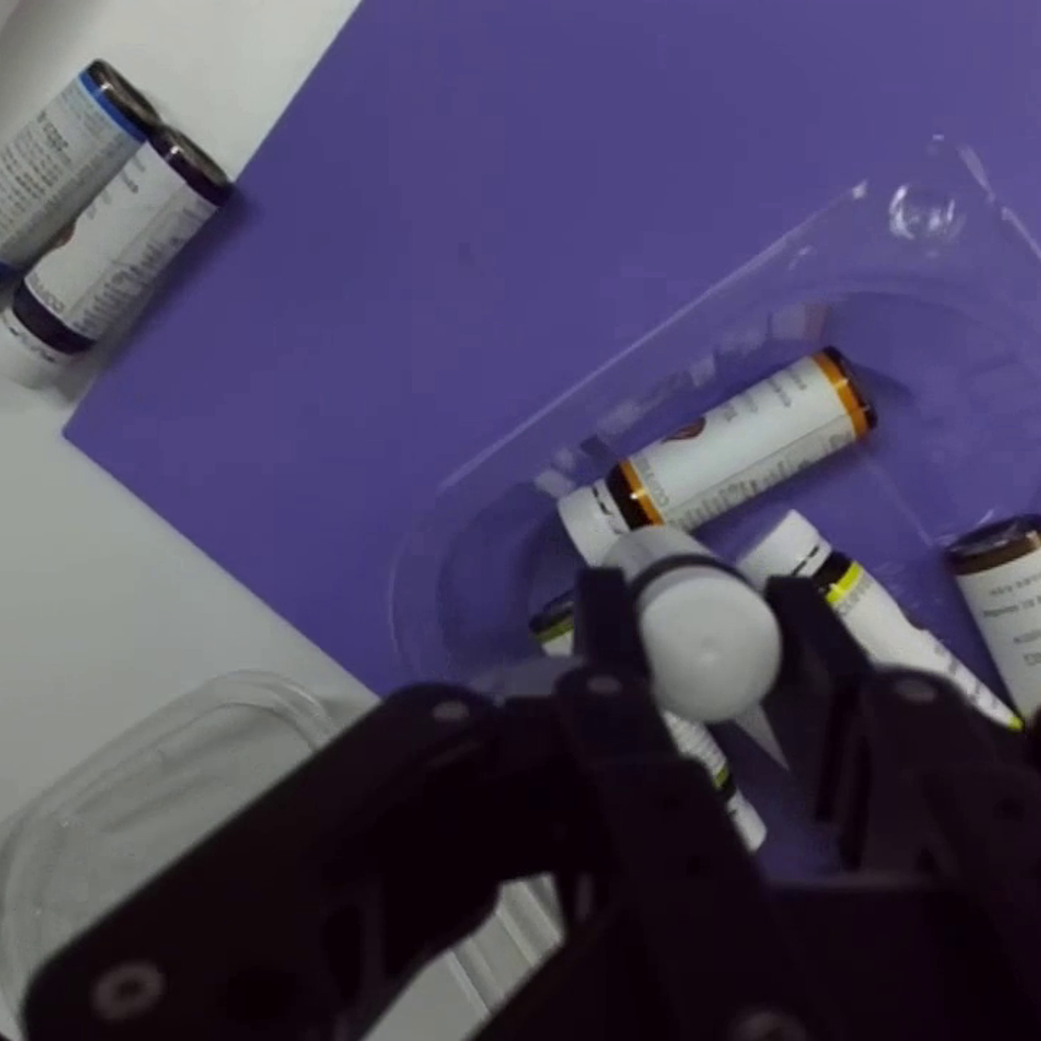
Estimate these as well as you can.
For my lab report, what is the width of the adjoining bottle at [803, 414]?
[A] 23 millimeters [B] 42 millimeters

A

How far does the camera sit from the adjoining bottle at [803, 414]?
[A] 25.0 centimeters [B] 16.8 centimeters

A

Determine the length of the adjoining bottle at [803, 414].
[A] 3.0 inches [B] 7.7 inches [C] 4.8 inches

A

